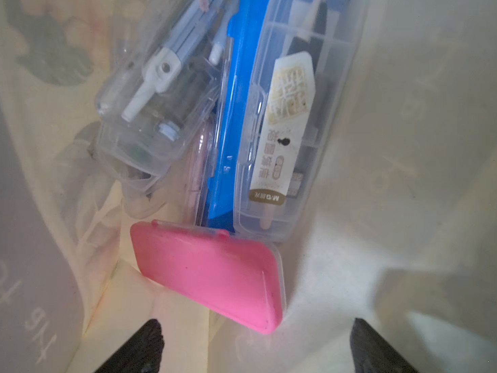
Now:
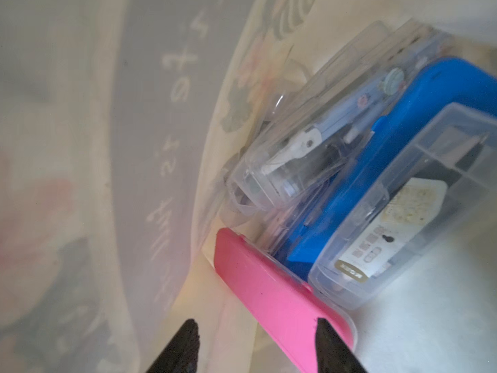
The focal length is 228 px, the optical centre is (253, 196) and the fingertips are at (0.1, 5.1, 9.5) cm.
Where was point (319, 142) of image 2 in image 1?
[179, 65]
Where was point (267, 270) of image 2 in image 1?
[183, 238]
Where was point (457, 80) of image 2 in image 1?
out of view
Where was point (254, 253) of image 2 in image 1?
[169, 230]
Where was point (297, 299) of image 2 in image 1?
[219, 251]
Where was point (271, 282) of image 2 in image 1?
[189, 248]
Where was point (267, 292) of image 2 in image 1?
[191, 262]
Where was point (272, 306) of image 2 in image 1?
[200, 274]
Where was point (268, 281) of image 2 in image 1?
[187, 249]
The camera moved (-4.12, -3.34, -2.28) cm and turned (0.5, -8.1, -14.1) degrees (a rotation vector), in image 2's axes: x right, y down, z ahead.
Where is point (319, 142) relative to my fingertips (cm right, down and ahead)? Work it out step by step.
Match in image 1: (179, 65)
Lens distortion: small
With the camera's turn undone = (179, 65) rotated by (-0.5, 8.1, 14.1) degrees = (246, 61)
Disparity in y = 61 - 142 = -81 px
Pixels from centre = 61 - 196 = -135 px
Depth = (focal length * move down - pixels from centre * move ahead) / disparity = (228 * (-3.34) - (-135) * (-2.28)) / (-81) = (-761.52 - 307.8) / (-81) = -1069.32 / (-81) = 13.2 cm
Right of the camera ≈ 3.8 cm
Down from the camera ≈ -2.9 cm
Offset = (right, down, depth) - fingertips = (3.8, -2.9, 13.2) - (0.1, 5.1, 9.5) = (3.7, -8.0, 3.7) cm
If I closed now, would that point be between the fingertips? no
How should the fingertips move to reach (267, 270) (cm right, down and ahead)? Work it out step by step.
Match in image 1: (183, 238)
Lens distortion: small
With the camera's turn undone = (183, 238) rotated by (-0.5, 8.1, 14.1) degrees = (209, 225)
Disparity in x = 209 - 267 = -58 px
Pixels from centre = 209 - 253 = -44 px
Depth = (focal length * move right - pixels from centre * move ahead) / disparity = (228 * (-4.12) - (-44) * (-2.28)) / (-58) = (-939.36 - 100.32) / (-58) = -1039.68 / (-58) = 17.9 cm
Right of the camera ≈ 1.1 cm
Down from the camera ≈ 5.4 cm
Offset = (right, down, depth) - fingertips = (1.1, 5.4, 17.9) - (0.1, 5.1, 9.5) = (1.0, 0.3, 8.4) cm
If I closed now, would that point be between the fingertips? no
